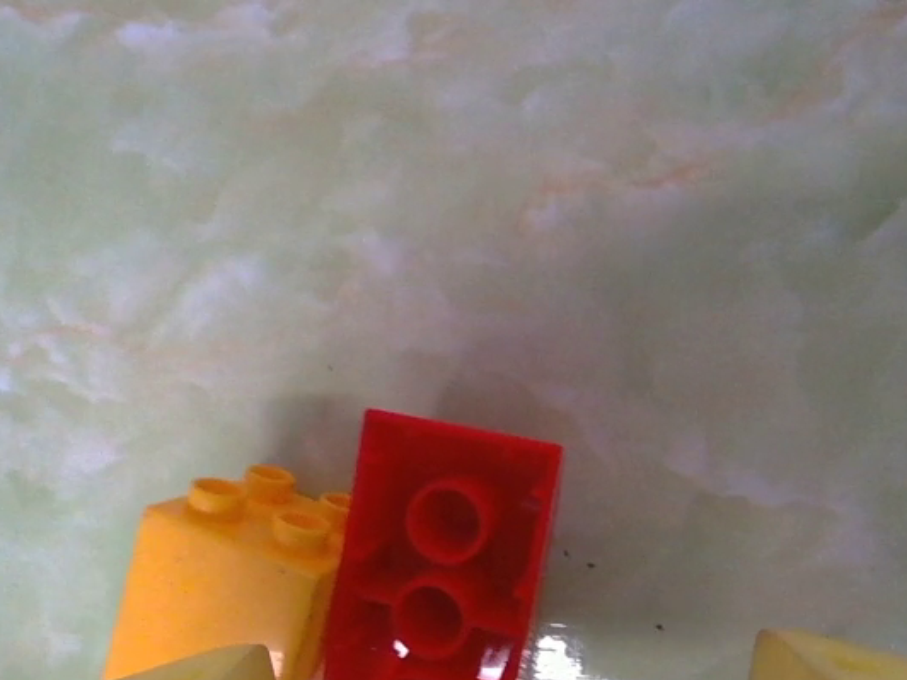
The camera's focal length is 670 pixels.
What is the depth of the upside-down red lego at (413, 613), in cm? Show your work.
Physical size ≈ 3.1 cm
Endpoints: (332, 599), (528, 635)
Apparent size = sqrt((528 - 332)^2 + (635 - 599)^2) = 199 px
Depth = focal length * physical size / apparent size = 670 * 3.1 / 199 = 10.4 cm
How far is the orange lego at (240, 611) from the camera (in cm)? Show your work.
Physical size ≈ 3.3 cm
Endpoints: (124, 585), (322, 630)
Apparent size = sqrt((322 - 124)^2 + (630 - 585)^2) = 203 px
Depth = focal length * physical size / apparent size = 670 * 3.3 / 203 = 10.9 cm
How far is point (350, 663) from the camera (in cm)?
10.7
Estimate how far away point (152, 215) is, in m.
0.137
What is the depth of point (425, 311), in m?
0.126
